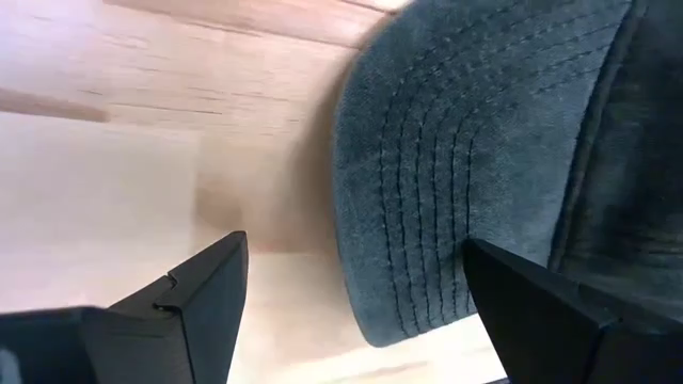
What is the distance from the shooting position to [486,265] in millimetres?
96

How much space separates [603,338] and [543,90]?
9.0 centimetres

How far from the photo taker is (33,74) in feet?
0.278

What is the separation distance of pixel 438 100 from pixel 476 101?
14mm

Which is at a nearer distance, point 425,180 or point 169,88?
point 169,88

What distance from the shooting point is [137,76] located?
93mm

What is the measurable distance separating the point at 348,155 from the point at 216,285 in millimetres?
57

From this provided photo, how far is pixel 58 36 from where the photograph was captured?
0.272 feet

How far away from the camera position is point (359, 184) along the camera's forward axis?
115 mm

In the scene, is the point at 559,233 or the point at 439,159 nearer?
the point at 439,159

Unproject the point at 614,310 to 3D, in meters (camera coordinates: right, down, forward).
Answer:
(0.051, 0.022, 0.065)

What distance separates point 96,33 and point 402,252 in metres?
0.112

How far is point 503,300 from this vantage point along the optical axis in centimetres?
8.8

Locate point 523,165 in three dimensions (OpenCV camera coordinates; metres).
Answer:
(0.067, -0.011, 0.128)

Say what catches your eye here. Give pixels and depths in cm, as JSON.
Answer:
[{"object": "stitched brim", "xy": [416, 181], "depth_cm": 11.9}]

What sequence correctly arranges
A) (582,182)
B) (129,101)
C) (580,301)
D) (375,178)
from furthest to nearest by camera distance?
(582,182) → (375,178) → (129,101) → (580,301)

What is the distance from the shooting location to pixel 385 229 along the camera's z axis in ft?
0.401

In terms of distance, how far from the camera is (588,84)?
0.124 m
